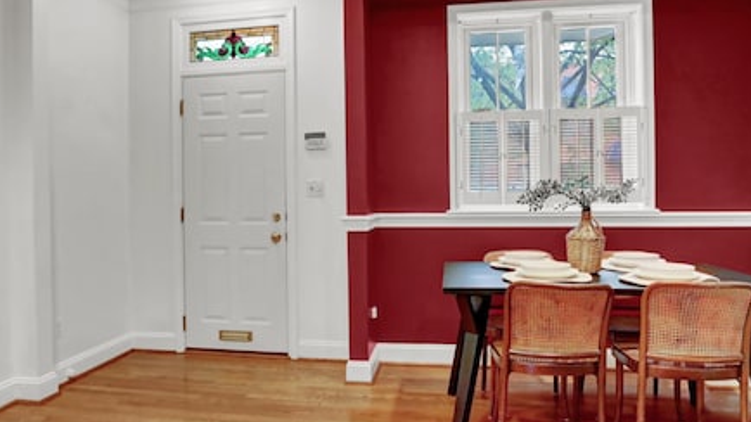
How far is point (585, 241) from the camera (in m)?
2.812
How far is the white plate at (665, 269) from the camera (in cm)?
259.4
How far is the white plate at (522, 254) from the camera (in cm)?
318.8
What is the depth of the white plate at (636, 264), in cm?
291.2
